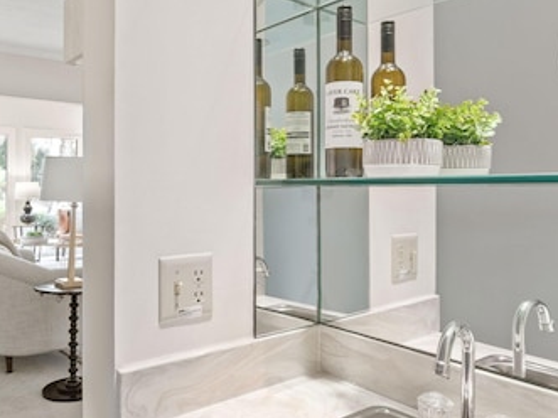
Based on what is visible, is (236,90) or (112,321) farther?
(236,90)

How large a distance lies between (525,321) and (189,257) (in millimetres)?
600

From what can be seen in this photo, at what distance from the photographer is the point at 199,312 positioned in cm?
103

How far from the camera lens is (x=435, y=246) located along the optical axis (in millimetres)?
1146

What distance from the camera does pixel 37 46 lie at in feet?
19.1

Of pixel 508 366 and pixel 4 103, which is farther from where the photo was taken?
pixel 4 103

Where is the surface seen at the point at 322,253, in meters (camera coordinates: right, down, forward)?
(0.10, 0.11, 1.30)

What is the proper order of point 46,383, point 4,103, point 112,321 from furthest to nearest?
point 4,103
point 46,383
point 112,321

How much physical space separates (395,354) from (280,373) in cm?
25

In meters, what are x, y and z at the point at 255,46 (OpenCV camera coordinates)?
(-0.05, -0.36, 1.13)

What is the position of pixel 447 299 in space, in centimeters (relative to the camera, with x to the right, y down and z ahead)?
(34, 18, 112)

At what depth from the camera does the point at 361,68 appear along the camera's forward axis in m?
1.24

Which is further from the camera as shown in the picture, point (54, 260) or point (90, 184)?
point (54, 260)

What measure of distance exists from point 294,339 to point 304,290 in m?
0.14

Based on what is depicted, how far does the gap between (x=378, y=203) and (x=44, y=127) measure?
24.7 feet

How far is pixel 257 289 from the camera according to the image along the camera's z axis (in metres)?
1.18

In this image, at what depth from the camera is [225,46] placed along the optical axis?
3.45ft

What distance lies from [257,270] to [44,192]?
2640mm

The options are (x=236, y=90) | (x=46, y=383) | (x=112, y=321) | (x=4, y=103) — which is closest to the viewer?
(x=112, y=321)

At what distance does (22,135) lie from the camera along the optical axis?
7.42 metres

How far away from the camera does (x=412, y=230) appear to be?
119 cm

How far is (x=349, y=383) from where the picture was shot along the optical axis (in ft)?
3.88

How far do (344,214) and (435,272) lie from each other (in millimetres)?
257
